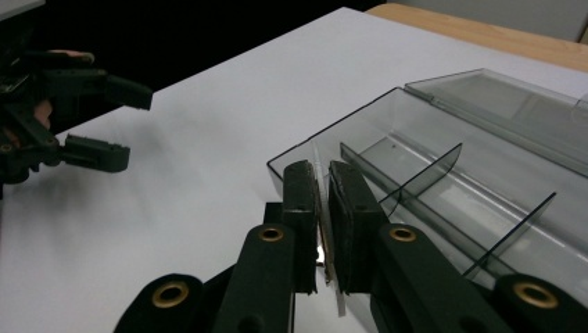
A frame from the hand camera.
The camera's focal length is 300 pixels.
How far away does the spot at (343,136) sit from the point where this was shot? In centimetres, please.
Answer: The camera is 22.7 centimetres from the spot at (343,136).
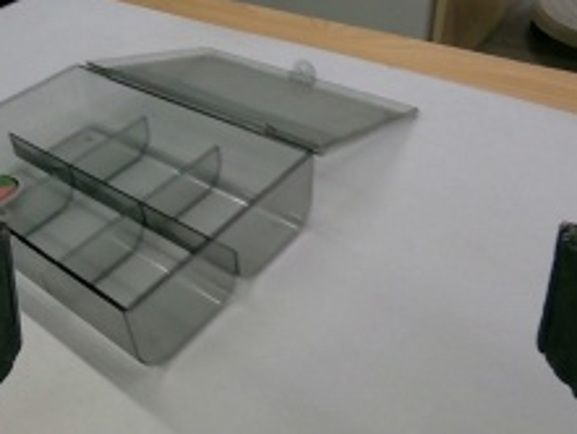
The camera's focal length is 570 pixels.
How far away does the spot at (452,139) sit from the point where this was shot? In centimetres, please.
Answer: The camera is 35.9 centimetres from the spot at (452,139).
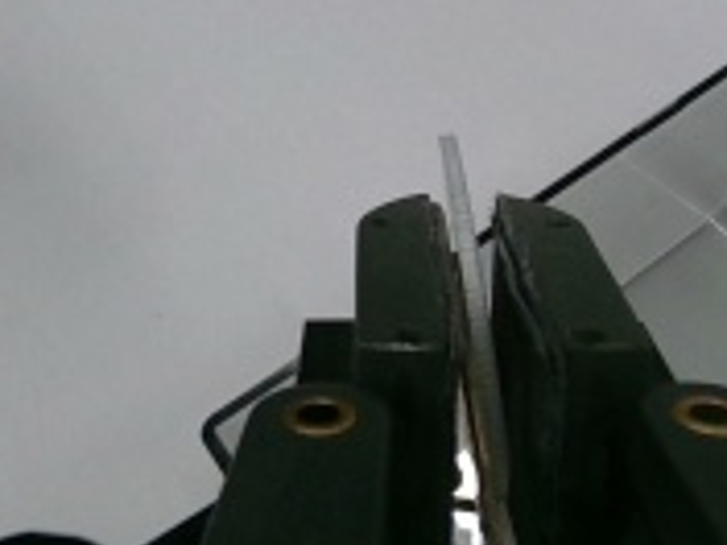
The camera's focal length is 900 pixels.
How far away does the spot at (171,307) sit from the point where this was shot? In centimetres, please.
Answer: The camera is 20.3 centimetres from the spot at (171,307).
